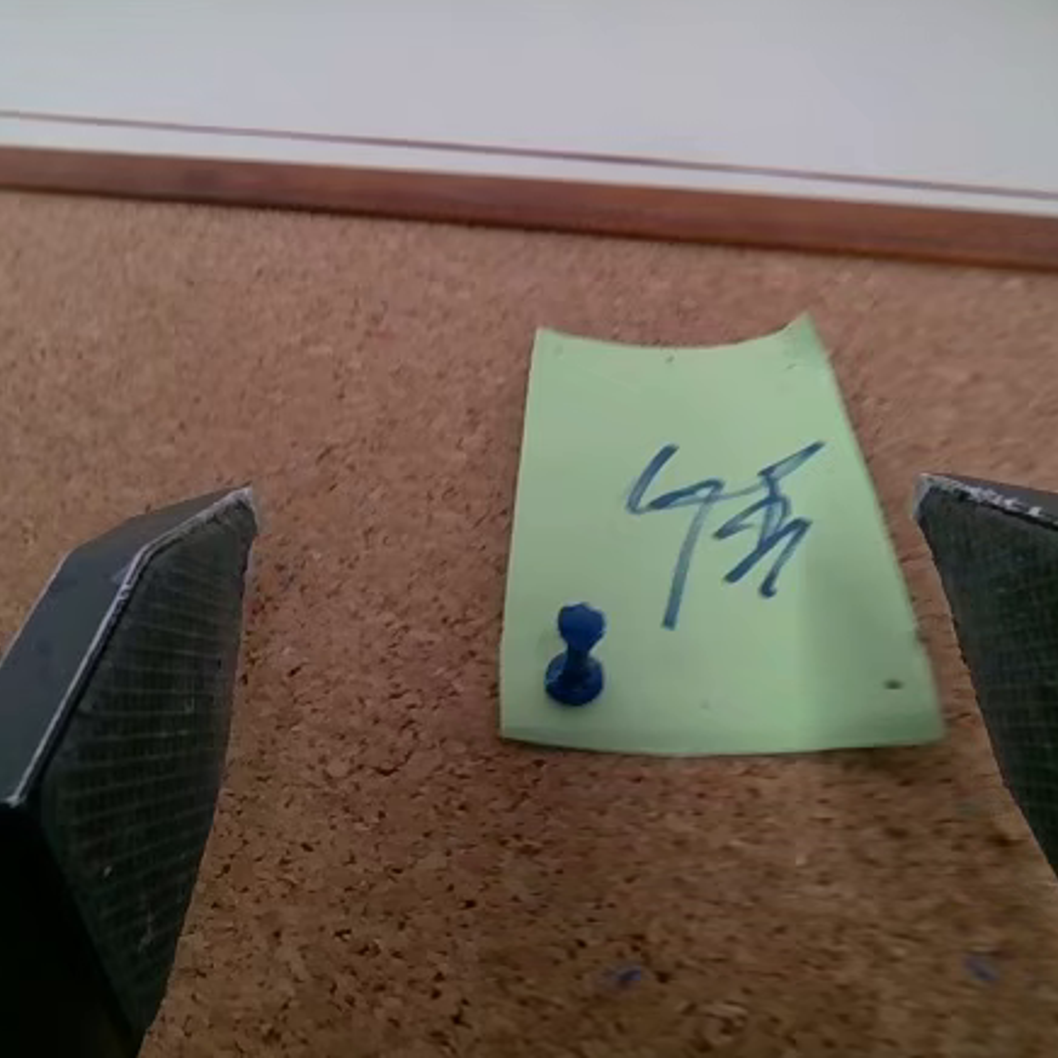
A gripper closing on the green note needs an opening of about 5.4 cm.
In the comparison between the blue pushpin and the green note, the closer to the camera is the blue pushpin.
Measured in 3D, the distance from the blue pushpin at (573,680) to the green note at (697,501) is 3.9 cm.
